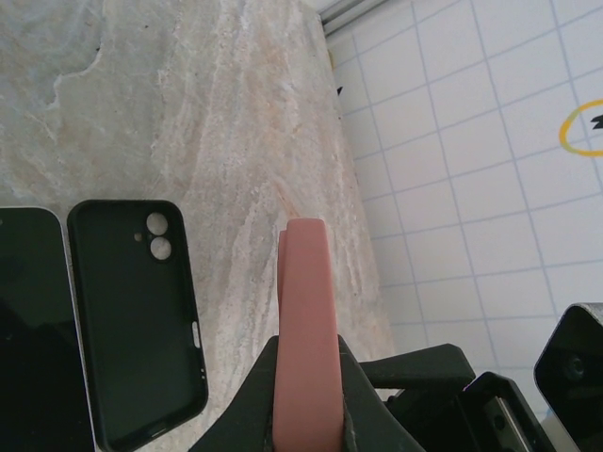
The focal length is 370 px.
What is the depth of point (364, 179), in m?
0.613
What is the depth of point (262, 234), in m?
0.352
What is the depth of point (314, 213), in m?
0.432
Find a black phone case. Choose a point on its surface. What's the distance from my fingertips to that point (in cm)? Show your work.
Where the fingertips would meet: pixel (305, 354), depth ≈ 9.6 cm
Black phone case: pixel (145, 371), depth ≈ 23.0 cm
Ahead = object depth - fingertip depth = 23.0 - 9.6 = 13.4 cm
Right of the fingertips ≈ -9.9 cm
Down from the fingertips ≈ 5.7 cm
Distance = √(ahead² + right² + down²) = √(13.4² + (-9.9)² + 5.7²) = 17.6 cm
